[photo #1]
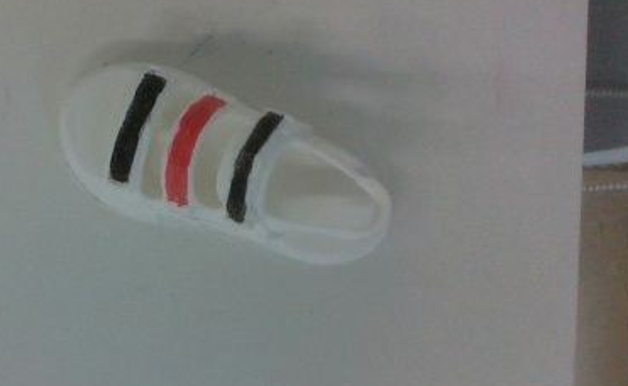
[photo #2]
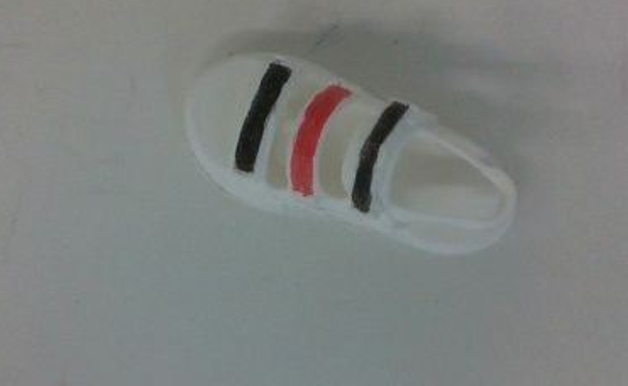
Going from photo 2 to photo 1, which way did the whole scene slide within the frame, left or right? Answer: Left
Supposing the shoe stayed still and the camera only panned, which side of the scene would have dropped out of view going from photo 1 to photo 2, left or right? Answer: Right
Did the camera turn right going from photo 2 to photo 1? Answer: Yes
